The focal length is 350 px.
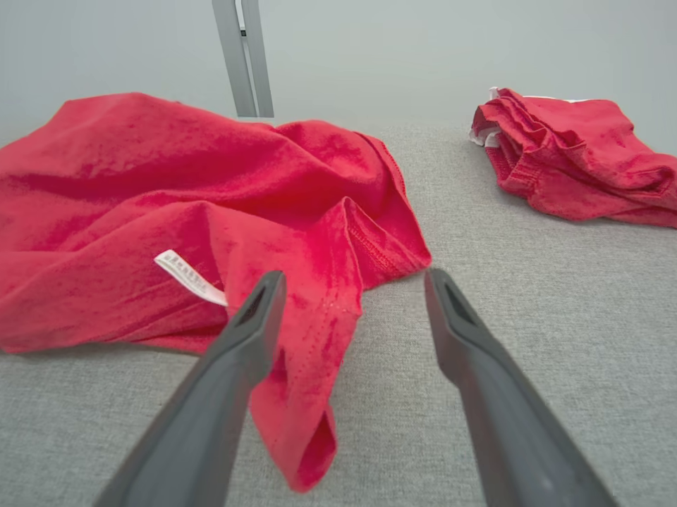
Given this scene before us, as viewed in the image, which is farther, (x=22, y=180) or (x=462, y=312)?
(x=22, y=180)

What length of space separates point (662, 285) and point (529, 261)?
0.082 meters

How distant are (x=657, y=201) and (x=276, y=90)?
0.638 meters

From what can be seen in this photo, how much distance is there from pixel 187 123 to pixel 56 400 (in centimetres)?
15.6

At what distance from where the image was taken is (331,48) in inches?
24.58

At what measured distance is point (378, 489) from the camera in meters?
0.134

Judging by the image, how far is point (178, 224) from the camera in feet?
0.513

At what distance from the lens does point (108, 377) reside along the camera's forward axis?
16.6 centimetres

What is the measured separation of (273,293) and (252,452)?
8.8 cm

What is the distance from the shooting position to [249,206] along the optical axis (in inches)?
8.05

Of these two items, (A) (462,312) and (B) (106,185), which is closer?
(A) (462,312)

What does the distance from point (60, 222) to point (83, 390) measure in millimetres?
104

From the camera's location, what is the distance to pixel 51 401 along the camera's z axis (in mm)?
160

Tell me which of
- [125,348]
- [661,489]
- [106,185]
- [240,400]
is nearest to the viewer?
[240,400]

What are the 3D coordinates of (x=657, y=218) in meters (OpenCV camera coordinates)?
(0.231, -0.025, 0.242)

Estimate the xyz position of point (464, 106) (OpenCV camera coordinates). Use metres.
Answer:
(0.246, -0.288, 0.674)

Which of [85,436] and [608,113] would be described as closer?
[85,436]

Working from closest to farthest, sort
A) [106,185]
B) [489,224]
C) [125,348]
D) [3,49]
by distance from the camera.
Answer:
[125,348] → [106,185] → [489,224] → [3,49]

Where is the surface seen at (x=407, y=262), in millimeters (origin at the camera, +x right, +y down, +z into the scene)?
(40, 5, 201)

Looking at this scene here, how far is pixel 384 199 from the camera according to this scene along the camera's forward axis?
220 mm

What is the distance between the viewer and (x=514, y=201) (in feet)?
0.870

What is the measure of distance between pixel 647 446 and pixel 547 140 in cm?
17.6

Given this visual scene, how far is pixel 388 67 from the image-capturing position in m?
0.638
